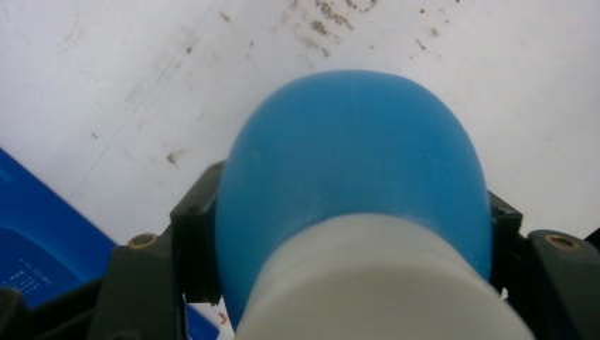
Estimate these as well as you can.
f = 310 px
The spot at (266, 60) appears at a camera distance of 20.1 cm.
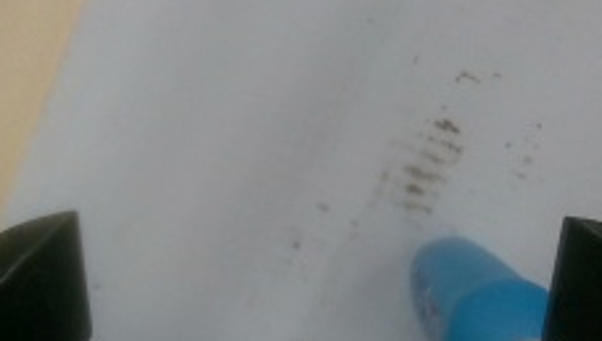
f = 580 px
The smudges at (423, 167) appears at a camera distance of 38.3 cm.
